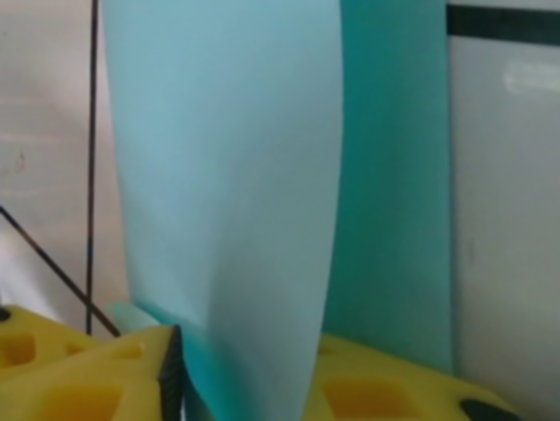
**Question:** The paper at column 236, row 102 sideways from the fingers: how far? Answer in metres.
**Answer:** Right 0.002 meters.

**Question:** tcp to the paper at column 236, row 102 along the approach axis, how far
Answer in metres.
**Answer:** Roughly 0.011 meters.

